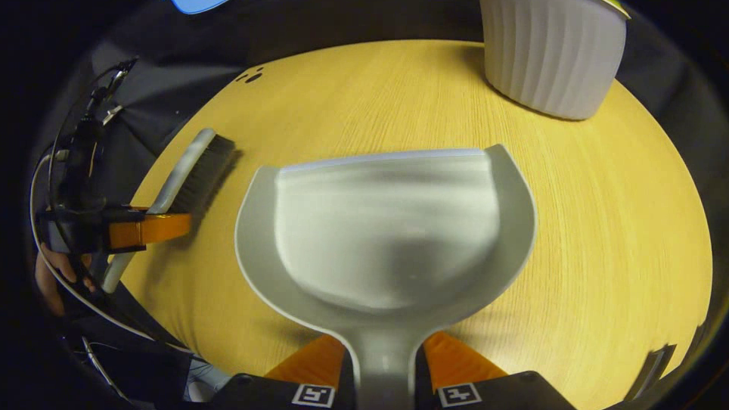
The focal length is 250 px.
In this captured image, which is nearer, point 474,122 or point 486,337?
point 486,337

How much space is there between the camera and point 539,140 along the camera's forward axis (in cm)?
19.2

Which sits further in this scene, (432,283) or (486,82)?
(486,82)

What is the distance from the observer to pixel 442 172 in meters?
0.177

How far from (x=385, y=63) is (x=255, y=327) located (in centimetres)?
45.0

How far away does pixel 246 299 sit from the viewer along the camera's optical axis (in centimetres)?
18.7

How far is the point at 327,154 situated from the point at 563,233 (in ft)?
0.781

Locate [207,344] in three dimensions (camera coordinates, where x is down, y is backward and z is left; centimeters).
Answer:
(15.6, -16.9, 16.7)

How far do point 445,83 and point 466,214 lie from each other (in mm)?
228

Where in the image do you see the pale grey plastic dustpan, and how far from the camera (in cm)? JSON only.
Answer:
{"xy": [383, 228], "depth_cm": 17.0}

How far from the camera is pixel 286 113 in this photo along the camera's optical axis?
325mm

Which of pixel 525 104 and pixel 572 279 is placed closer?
pixel 572 279

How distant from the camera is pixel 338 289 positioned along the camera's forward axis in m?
0.154

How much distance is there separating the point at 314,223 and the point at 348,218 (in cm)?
2.7

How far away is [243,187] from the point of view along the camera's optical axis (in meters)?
0.263

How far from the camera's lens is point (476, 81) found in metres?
0.266

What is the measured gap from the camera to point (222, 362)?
15.5cm

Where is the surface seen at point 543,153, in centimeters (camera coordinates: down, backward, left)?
(-6.1, -18.3, -17.1)

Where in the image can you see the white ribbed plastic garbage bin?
(549, 39)
